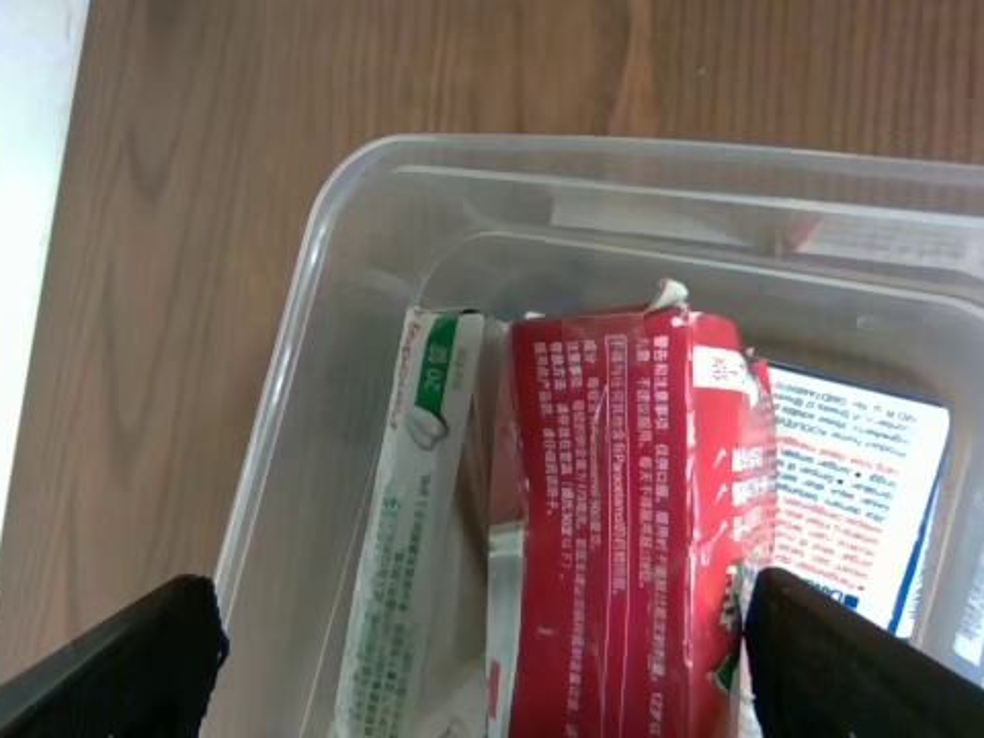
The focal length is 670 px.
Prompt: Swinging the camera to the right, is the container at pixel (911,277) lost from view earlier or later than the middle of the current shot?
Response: later

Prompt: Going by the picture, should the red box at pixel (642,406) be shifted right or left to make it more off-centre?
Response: right

